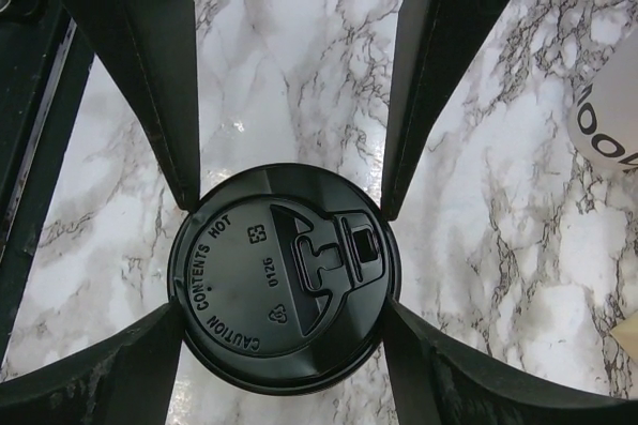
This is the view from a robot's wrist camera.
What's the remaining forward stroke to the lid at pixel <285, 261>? ~0.6 in
